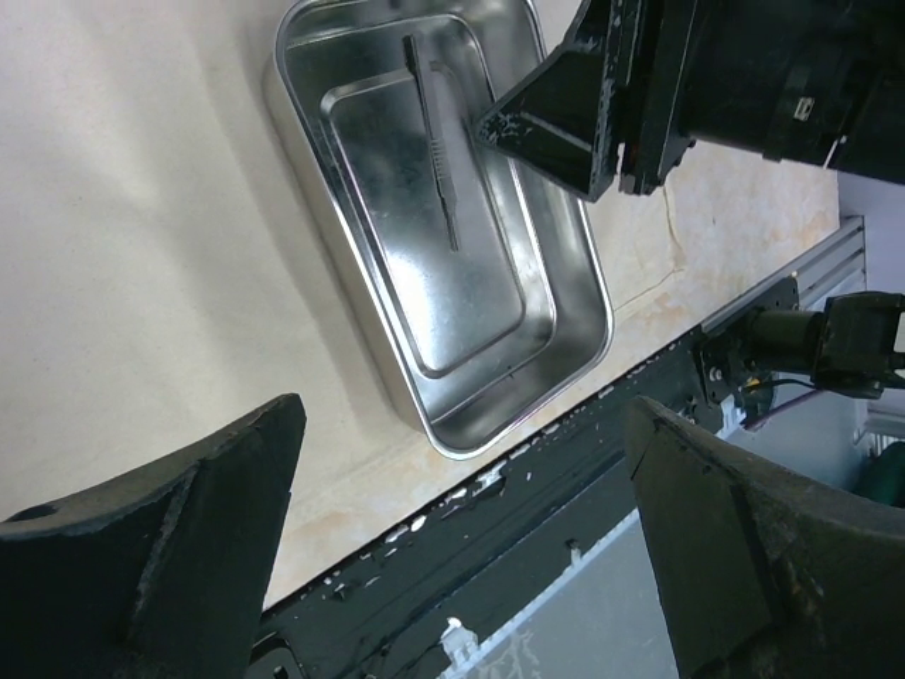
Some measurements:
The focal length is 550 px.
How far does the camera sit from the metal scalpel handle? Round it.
Approximately 32 cm
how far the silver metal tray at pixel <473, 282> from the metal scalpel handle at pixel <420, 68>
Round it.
Approximately 13 cm
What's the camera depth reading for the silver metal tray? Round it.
Approximately 35 cm
